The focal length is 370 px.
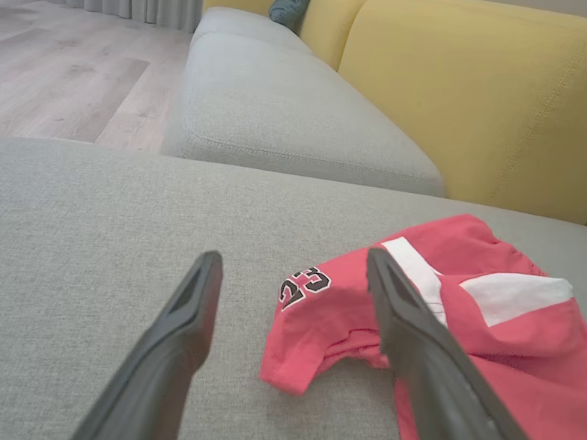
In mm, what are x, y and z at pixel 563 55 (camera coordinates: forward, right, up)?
(621, 465, 284)

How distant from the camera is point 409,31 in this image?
3.549 feet

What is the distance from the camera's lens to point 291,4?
223.4 cm

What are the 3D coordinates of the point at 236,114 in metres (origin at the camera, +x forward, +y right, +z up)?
(0.681, -0.105, 0.195)

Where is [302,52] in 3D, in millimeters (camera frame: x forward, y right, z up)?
(1556, 36, 707)

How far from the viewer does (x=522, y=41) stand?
0.697 m

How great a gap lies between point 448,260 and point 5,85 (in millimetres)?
1767

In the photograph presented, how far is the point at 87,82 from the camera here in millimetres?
1652

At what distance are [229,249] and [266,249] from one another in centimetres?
3.2

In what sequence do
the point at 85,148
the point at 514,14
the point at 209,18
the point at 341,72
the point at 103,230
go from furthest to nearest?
the point at 209,18 → the point at 341,72 → the point at 514,14 → the point at 85,148 → the point at 103,230

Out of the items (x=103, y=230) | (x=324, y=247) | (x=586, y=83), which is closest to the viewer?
(x=103, y=230)

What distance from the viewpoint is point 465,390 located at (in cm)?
6.3

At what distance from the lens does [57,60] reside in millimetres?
1811

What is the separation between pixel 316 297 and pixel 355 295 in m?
0.026

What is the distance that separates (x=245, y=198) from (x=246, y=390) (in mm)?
217

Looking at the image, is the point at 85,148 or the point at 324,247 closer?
the point at 324,247

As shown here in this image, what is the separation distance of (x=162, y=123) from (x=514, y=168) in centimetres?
125.5

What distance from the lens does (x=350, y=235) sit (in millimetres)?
370

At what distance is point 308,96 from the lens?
0.872 metres

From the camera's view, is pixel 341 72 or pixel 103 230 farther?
pixel 341 72

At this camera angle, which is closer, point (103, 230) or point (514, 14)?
point (103, 230)

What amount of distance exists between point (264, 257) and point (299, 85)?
73.9 cm

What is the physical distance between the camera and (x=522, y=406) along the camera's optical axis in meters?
0.207
